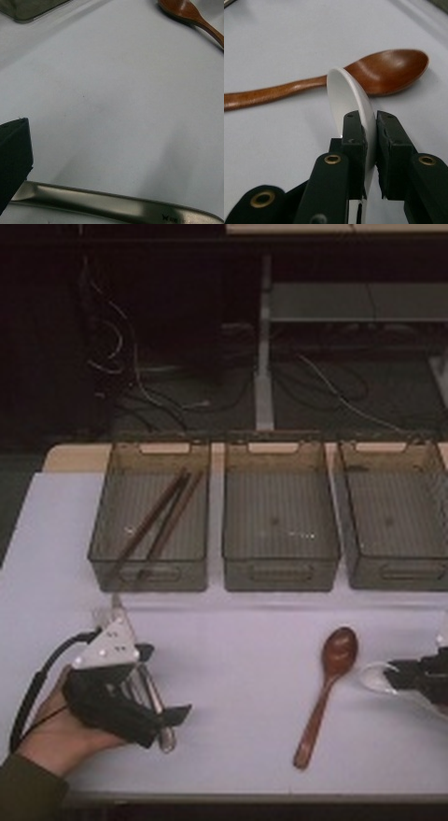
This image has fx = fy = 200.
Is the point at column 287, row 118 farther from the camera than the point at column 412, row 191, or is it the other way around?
The point at column 287, row 118 is deeper.
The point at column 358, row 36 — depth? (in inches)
7.8 in from the camera.
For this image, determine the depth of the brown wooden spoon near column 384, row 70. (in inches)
The depth is 6.0 in.
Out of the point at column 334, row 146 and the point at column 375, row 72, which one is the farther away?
The point at column 375, row 72 sits farther back.
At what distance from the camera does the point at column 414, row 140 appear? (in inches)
The point at column 414, row 140 sits about 5.4 in away.
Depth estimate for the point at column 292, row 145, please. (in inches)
Roughly 6.0 in.
